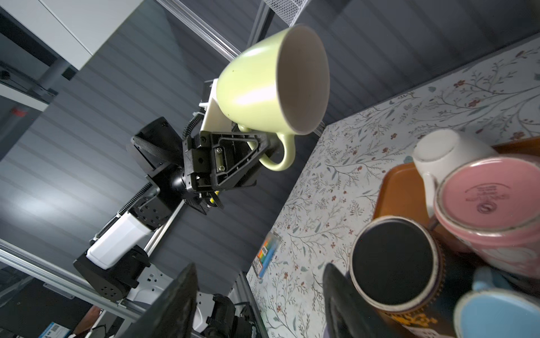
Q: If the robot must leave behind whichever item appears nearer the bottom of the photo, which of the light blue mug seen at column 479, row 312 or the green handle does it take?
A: the green handle
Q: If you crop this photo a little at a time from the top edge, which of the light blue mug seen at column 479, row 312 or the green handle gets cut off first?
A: the green handle
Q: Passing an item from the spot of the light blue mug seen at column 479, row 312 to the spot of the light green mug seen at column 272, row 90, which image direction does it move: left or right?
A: left
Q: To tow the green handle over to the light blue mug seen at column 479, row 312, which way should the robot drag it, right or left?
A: right
